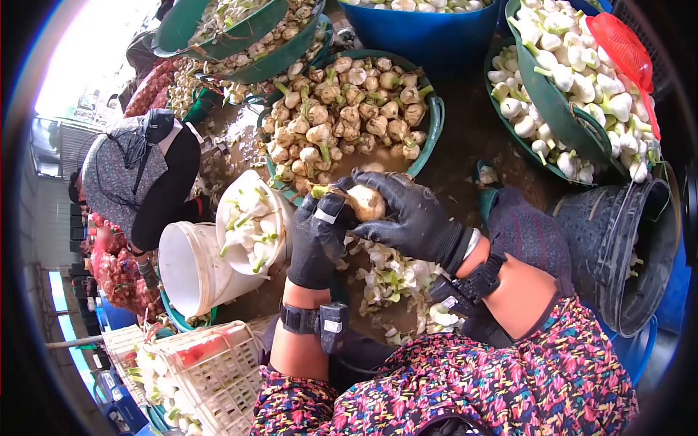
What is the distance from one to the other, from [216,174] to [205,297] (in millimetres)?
724

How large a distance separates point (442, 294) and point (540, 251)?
0.148m

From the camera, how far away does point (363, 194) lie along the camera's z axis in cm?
26.7

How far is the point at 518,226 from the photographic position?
0.903 ft

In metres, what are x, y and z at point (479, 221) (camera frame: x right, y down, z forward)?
(0.387, 0.016, 0.660)

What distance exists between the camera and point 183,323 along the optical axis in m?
0.740

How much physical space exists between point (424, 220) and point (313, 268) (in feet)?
0.475

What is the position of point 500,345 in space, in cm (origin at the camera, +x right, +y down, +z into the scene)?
(21.4, 19.7, 25.3)

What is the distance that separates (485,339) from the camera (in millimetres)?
287

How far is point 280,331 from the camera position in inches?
10.53

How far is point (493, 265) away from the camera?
21.1 centimetres

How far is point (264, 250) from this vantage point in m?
0.558

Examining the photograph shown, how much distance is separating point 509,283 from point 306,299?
24.8 cm

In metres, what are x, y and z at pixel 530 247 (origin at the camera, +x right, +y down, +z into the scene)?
(0.227, 0.041, 0.235)

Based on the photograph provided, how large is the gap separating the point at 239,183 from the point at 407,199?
22.46 inches

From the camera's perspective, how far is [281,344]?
256 mm

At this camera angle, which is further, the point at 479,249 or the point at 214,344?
the point at 214,344

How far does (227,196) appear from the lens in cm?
60.9

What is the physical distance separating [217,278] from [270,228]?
0.779 feet
